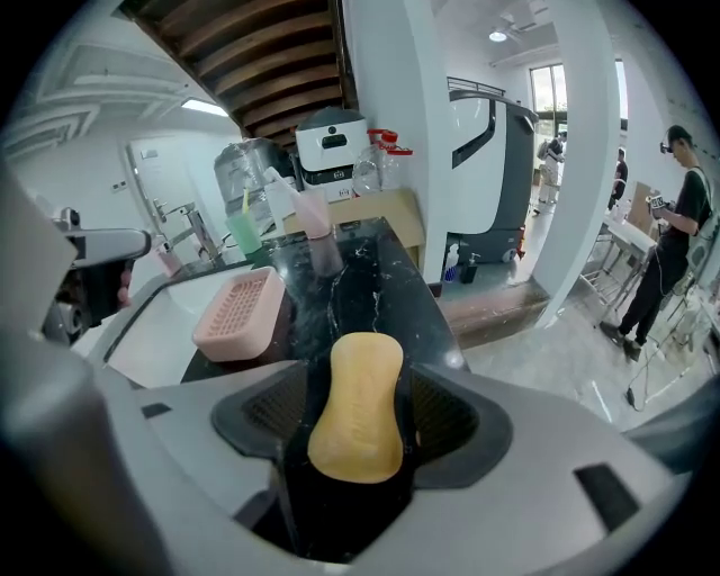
The soap near (358, 404) and the spot at (351, 277) are 15.8 cm apart.
The spot at (315, 352) and the spot at (298, 330) are 3.6 cm apart.
The spot at (352, 327) and the spot at (489, 154) are 110.6 cm apart.
The spot at (413, 159) and the spot at (392, 180) are 13.7 cm apart.
From the lens, the spot at (413, 159) is about 58.6 cm away.
The depth of the spot at (315, 352) is 14.4 cm.
The depth of the soap near (358, 404) is 9.2 cm.
The spot at (352, 327) lies at roughly 16.0 cm from the camera.
